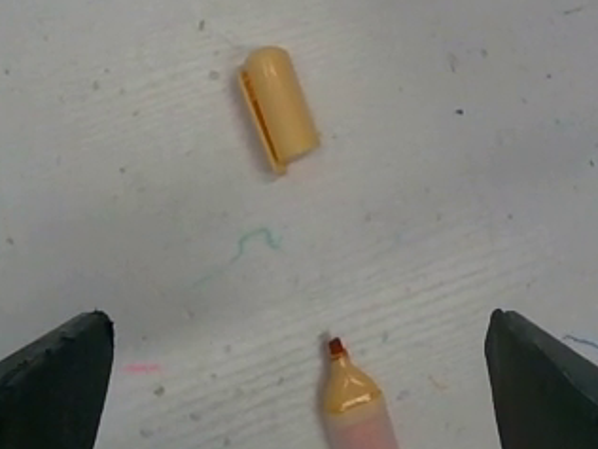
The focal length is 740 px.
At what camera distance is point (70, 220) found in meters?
0.26

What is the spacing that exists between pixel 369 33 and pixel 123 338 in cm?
14.7

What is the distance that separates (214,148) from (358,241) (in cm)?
6.6

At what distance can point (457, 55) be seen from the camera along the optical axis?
0.29 meters

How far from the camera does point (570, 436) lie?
98 millimetres

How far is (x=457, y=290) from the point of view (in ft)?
0.98

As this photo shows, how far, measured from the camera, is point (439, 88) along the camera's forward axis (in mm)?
294

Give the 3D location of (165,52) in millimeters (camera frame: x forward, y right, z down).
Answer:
(269, -48, -62)

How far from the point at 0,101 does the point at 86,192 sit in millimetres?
42

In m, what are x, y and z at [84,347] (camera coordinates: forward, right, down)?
(0.134, -0.038, 0.022)

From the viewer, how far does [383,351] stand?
291 millimetres

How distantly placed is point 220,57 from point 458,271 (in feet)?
0.41

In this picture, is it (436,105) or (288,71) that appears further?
(436,105)

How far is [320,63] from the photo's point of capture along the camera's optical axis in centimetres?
28.2

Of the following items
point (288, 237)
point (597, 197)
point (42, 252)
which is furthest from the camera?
point (597, 197)

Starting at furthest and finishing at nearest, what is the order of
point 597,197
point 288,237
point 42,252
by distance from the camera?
point 597,197 > point 288,237 > point 42,252

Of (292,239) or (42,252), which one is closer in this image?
(42,252)

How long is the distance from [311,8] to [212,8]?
38 millimetres

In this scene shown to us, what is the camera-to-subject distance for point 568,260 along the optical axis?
310 mm

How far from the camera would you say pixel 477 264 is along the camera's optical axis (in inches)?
11.80

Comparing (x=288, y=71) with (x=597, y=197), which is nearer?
(x=288, y=71)

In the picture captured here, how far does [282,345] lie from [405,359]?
0.05 metres

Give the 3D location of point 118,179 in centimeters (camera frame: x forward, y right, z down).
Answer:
(26.6, -6.4, -1.6)
